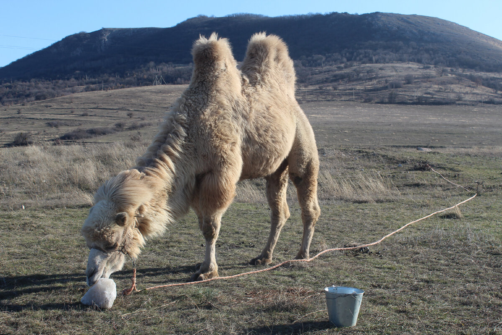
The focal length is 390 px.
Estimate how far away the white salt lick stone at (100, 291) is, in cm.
360.2
